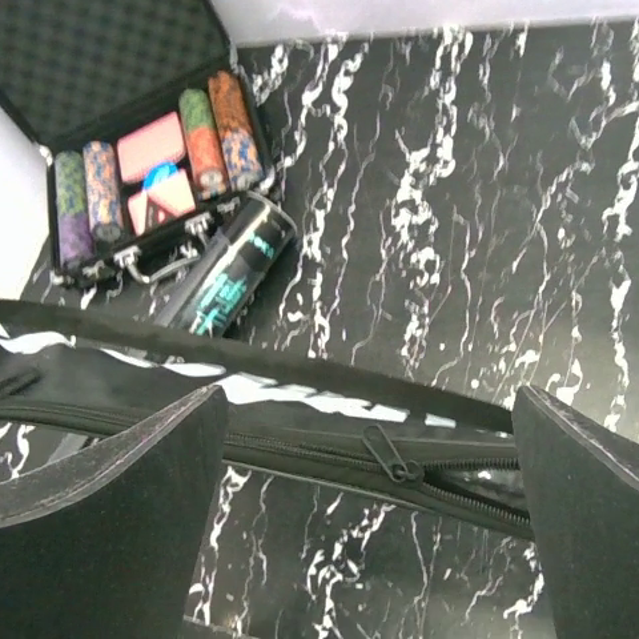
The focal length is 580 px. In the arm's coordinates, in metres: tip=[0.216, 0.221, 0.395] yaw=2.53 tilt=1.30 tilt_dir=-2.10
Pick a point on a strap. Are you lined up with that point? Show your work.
Strap: pixel (165, 345)
Spot straight below the gripper: (443, 467)
Gap right in the image: about -0.155 m
Gap up in the image: about 0.076 m
Image right, in the arm's axes = (cos(yaw), sin(yaw)) = (cos(2.53), sin(2.53)) = (-0.819, 0.574)
Image up, in the arm's axes = (-sin(yaw), cos(yaw)) = (-0.574, -0.819)
Move = gap right * image right + gap up * image up = -0.155 * (-0.819, 0.574) + 0.076 * (-0.574, -0.819) = (0.083, -0.151) m
Target = tip + move = (0.216, 0.221) + (0.083, -0.151) = (0.299, 0.070) m
Length of the move = sqrt(0.083^2 + (-0.151)^2) = 0.172 m
Lined up (within 0.02 m)? 0.172 >= 0.02, so no
